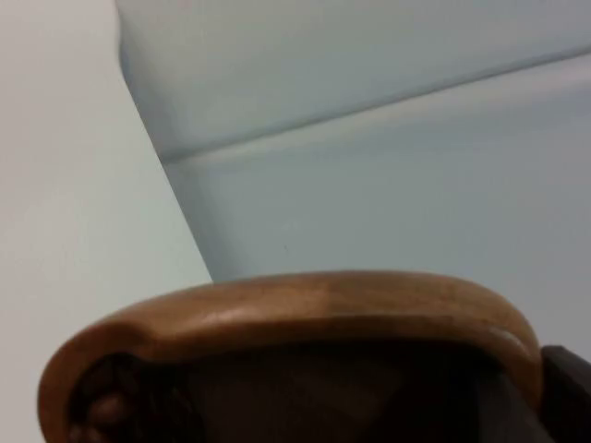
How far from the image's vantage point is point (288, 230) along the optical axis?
53.4 centimetres

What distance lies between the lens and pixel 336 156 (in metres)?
0.479

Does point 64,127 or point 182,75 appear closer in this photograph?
point 64,127

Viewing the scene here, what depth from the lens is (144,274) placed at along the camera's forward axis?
1.595 feet

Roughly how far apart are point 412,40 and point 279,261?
24.1 centimetres

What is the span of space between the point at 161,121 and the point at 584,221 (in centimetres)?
38.1

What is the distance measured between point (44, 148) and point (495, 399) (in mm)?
400

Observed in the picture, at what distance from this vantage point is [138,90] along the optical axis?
0.534 metres

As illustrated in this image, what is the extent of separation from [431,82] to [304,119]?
4.24 inches

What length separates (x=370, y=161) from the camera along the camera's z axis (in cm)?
46.9

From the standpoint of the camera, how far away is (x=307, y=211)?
1.694 feet

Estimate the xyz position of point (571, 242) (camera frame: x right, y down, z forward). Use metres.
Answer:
(0.224, 0.004, 0.460)

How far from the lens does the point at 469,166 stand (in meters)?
0.454

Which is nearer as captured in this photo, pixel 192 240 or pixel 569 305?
pixel 569 305

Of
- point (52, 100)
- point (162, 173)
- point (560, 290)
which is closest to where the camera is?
point (52, 100)

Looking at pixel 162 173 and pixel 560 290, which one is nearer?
pixel 560 290

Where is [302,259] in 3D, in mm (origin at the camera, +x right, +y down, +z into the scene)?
(8, 22, 543)

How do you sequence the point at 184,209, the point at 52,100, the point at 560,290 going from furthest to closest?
the point at 184,209, the point at 560,290, the point at 52,100

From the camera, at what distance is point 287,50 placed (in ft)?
1.492

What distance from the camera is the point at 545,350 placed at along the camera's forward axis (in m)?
0.117

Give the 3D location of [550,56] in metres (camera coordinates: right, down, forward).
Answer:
(0.190, -0.134, 0.421)

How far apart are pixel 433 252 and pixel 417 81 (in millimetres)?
145

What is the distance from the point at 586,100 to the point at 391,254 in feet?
0.631
